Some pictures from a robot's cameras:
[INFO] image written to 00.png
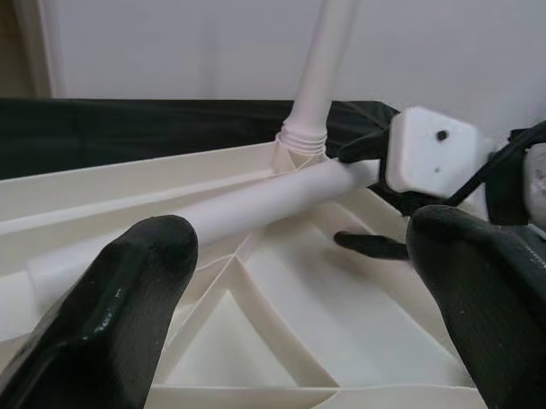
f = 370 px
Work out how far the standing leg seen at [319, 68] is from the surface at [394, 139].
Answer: Close to 14.1 cm.
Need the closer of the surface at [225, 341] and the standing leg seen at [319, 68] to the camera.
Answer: Looks like the surface at [225, 341].
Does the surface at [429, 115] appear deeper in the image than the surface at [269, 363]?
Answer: No
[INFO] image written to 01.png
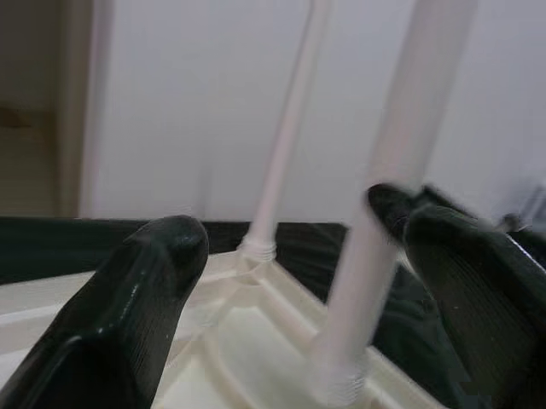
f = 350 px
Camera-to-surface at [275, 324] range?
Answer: 41.7 cm from the camera.
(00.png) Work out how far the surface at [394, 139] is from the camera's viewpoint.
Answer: Looks like 20.9 cm.
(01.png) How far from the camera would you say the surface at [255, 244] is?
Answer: 48.3 cm from the camera.
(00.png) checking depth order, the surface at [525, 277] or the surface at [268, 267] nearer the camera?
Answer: the surface at [525, 277]
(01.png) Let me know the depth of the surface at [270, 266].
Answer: Approximately 48.1 cm.
